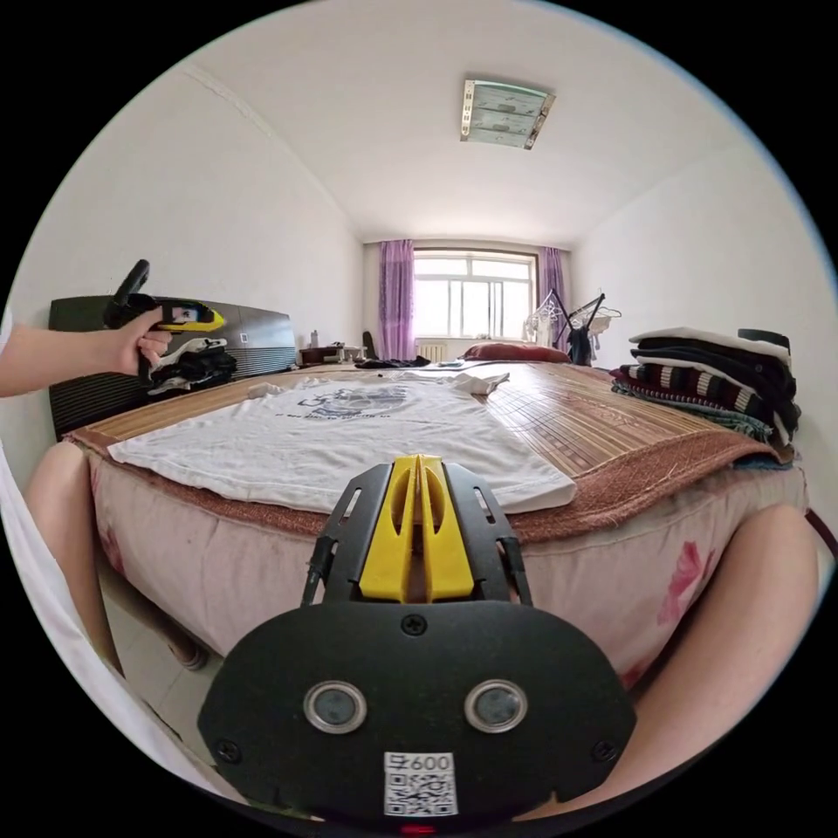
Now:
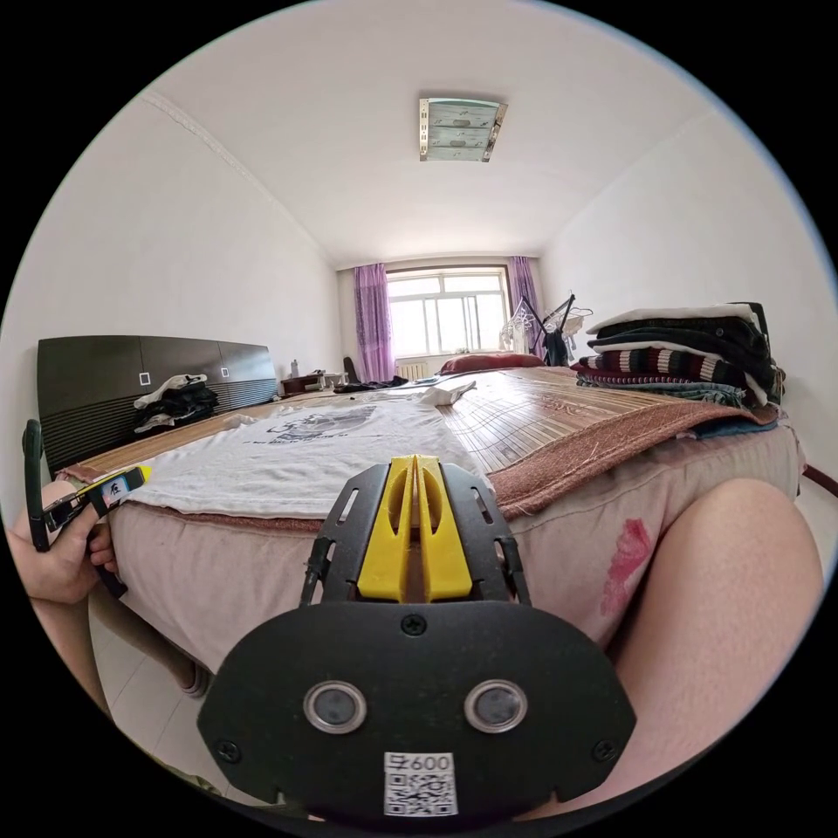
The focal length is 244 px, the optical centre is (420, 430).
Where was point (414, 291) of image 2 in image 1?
[440, 271]
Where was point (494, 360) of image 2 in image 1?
[521, 351]
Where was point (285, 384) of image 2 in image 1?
[303, 354]
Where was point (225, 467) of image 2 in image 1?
[261, 443]
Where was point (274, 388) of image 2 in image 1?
[293, 356]
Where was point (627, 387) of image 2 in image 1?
[664, 402]
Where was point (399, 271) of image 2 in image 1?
[427, 249]
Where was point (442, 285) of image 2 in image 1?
[469, 267]
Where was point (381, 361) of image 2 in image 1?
[400, 339]
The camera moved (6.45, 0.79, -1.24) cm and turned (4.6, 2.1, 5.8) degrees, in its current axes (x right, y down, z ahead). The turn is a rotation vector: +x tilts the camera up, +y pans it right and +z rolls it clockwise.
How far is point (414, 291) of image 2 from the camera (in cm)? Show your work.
Same point in image 1: (440, 271)
Lens distortion: too large to triangulate
Estimated depth ≈ 458.0 cm
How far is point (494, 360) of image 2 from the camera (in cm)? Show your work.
Same point in image 1: (521, 351)
Lens distortion: small
Without the rotation = (521, 351) rotated by (-4.6, -2.1, -5.8) degrees = (501, 364)
Parallax in x = 501 − 494 = 7 px, too small to triangulate
Estimated depth ≈ 169.9 cm
